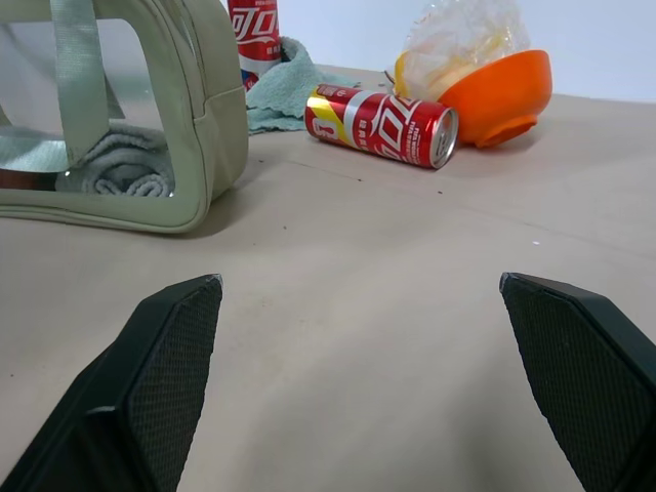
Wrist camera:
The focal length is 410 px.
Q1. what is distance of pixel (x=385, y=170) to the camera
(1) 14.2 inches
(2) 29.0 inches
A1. (1) 14.2 inches

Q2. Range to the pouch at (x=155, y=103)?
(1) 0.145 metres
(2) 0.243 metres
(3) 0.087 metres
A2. (2) 0.243 metres

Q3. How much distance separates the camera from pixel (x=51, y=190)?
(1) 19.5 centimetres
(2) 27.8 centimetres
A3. (2) 27.8 centimetres

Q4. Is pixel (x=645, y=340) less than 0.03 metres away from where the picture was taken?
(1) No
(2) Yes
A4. (1) No

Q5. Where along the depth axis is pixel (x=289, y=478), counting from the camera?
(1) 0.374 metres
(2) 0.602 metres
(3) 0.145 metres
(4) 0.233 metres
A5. (3) 0.145 metres

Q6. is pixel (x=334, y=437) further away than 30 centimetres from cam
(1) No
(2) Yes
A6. (1) No

